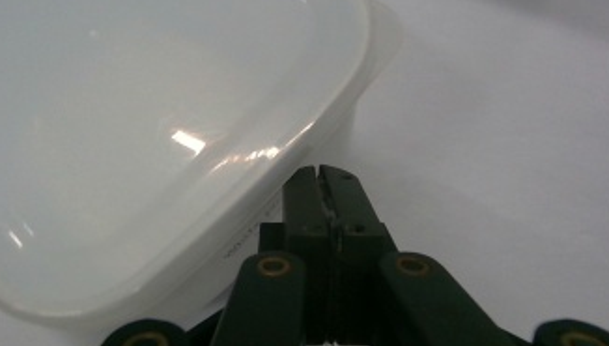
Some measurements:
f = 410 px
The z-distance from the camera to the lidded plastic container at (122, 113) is 0.179 metres.
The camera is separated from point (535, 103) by 0.168 metres.
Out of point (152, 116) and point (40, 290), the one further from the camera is point (152, 116).
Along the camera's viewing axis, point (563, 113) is 0.167 metres out.
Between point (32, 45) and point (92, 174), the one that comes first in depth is point (92, 174).
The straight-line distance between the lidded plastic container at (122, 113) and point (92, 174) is 0.031 metres.
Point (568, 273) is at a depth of 0.146 metres.
